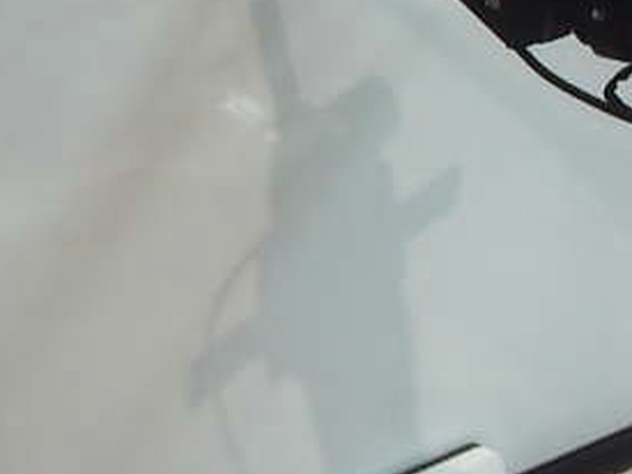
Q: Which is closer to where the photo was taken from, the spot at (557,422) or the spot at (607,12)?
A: spot at (607,12)
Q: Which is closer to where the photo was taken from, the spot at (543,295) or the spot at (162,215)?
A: spot at (162,215)
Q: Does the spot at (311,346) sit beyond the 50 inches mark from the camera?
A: no
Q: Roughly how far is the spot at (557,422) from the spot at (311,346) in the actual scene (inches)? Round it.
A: 9
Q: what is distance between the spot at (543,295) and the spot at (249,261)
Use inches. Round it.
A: 9
